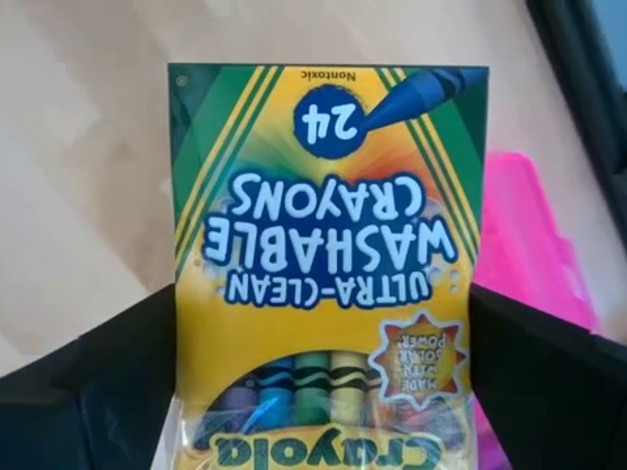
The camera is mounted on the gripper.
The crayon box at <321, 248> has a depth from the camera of 0.088 metres.
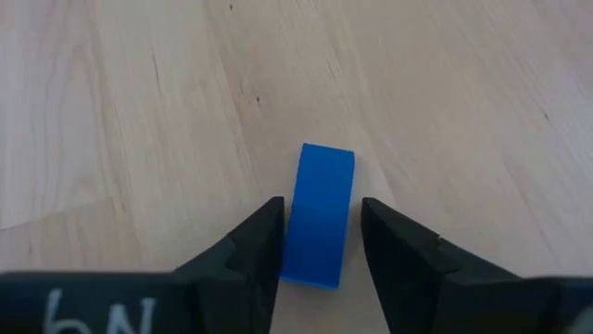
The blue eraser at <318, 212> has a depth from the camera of 0.101 metres.
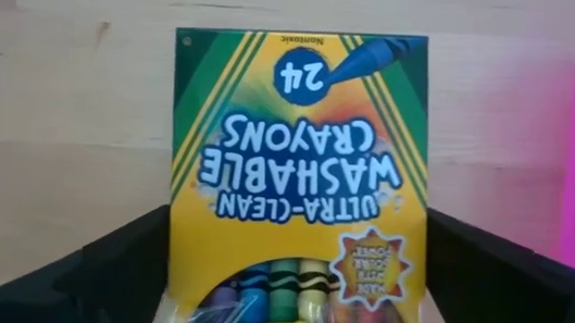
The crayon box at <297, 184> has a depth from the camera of 0.095 metres.
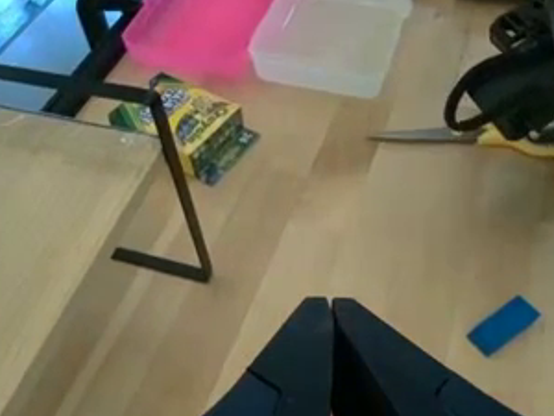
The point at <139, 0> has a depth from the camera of 0.648 metres.
